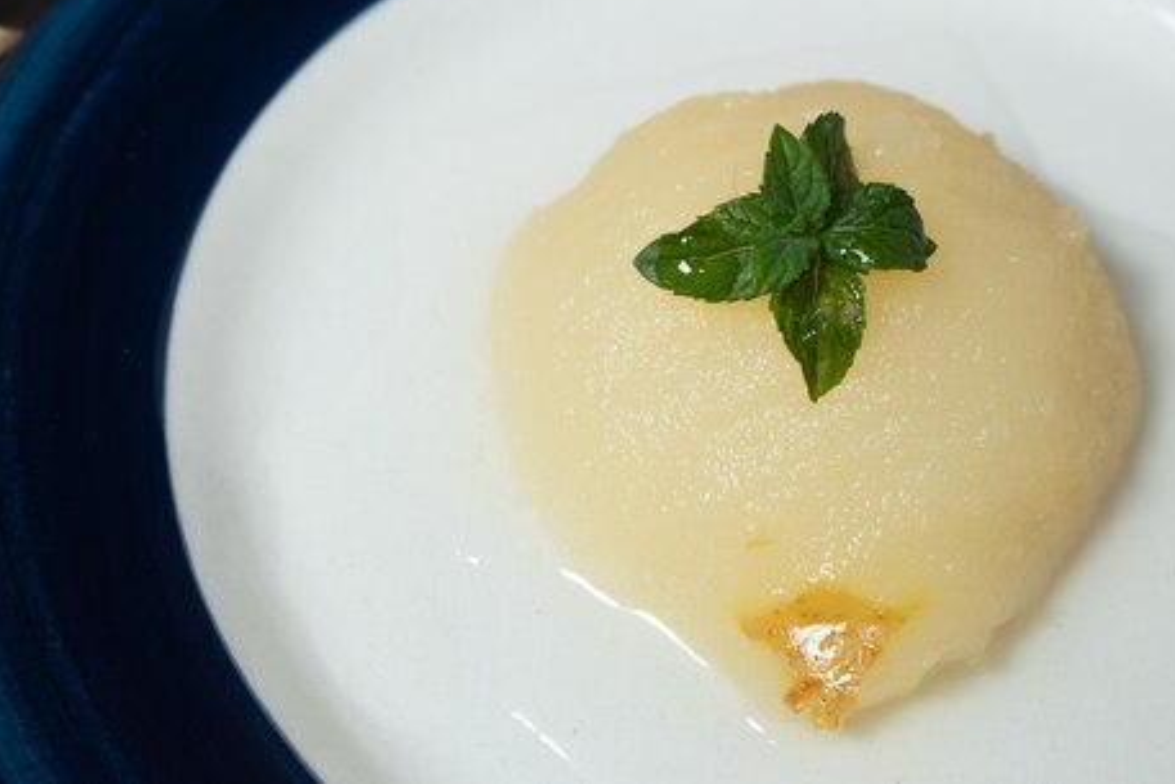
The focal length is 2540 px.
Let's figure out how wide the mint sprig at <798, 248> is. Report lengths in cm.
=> 3.2 centimetres
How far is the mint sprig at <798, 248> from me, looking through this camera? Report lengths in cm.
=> 31.0 centimetres
